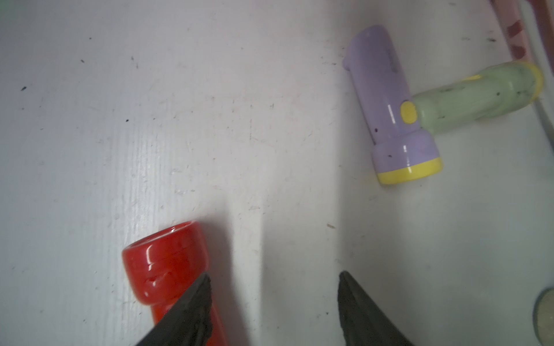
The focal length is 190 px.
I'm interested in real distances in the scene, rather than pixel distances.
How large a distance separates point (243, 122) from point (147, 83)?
0.080m

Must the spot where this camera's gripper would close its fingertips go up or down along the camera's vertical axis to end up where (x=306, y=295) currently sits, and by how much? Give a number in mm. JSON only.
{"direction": "down", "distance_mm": 47}

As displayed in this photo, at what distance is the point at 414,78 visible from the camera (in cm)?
20.1

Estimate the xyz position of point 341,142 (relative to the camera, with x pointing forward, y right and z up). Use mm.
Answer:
(180, 61, 25)

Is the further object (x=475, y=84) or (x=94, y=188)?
(x=475, y=84)

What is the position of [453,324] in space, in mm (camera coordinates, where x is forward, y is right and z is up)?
(186, 170, -137)

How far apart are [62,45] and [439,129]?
12.22 inches

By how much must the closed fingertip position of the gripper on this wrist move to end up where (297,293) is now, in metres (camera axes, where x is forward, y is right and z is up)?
(0.067, 0.018, -0.045)

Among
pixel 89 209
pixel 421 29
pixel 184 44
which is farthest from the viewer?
pixel 421 29

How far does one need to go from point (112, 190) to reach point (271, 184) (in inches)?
4.71

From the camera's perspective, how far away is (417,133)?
0.147m

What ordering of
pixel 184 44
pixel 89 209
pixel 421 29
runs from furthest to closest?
pixel 421 29 → pixel 184 44 → pixel 89 209

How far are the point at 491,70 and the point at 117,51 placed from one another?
324 mm

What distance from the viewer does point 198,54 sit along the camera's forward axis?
0.537 ft

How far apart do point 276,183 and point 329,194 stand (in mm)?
49

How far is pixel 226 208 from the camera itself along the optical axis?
0.157 meters

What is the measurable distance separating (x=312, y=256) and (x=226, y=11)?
21.3 centimetres

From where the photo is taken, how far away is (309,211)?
17.0 centimetres

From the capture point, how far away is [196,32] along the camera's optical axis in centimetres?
16.5

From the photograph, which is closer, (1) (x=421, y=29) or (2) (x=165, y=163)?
(2) (x=165, y=163)

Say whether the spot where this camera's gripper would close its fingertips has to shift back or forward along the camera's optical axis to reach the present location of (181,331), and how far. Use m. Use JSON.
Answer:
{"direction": "back", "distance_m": 0.030}

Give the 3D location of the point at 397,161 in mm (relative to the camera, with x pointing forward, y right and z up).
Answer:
(148, 93, 7)

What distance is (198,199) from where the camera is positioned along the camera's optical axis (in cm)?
15.4

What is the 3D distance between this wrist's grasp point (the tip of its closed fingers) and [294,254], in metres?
0.072

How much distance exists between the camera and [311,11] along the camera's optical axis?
0.186 metres

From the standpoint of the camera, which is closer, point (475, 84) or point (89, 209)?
point (89, 209)

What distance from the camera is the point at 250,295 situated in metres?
0.155
